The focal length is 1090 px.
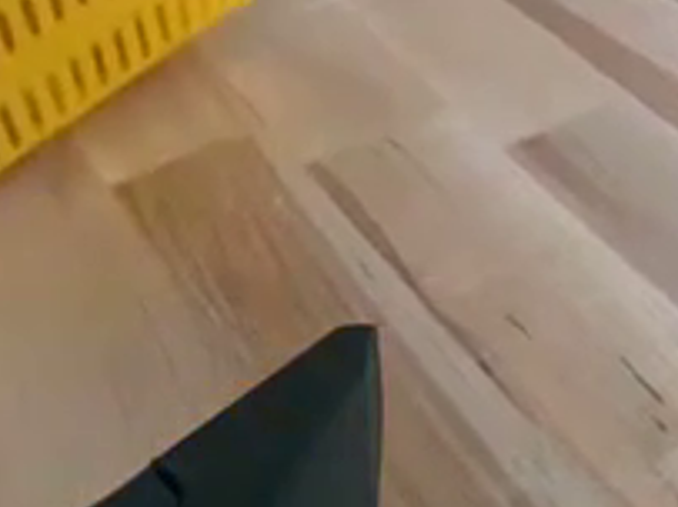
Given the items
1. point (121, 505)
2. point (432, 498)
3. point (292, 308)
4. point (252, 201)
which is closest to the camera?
point (121, 505)

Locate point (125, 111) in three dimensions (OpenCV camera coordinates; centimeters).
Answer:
(-5.6, -3.9, 30.1)

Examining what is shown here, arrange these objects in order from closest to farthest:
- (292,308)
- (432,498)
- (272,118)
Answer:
(432,498), (292,308), (272,118)

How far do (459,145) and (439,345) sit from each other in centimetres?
6.9

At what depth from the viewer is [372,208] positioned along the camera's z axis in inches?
10.45

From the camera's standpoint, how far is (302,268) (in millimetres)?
253

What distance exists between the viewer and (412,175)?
0.898 ft

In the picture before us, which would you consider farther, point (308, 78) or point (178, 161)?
point (308, 78)

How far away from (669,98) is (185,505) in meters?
0.246

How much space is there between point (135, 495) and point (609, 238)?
194 mm

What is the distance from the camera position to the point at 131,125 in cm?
29.7

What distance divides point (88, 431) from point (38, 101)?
0.089 m

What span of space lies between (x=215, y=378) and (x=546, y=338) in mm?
70

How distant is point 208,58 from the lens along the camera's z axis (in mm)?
317

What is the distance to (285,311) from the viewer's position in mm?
244

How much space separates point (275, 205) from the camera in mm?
269

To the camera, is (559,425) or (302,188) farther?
(302,188)

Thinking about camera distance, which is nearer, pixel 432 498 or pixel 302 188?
pixel 432 498

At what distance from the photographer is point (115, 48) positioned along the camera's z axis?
0.284m

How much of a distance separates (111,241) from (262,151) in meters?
0.045

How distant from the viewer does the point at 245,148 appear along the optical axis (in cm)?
28.7

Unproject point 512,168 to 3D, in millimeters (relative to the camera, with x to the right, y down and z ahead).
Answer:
(45, -22, 273)

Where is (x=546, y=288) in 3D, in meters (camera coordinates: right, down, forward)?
(0.047, 0.008, 0.242)
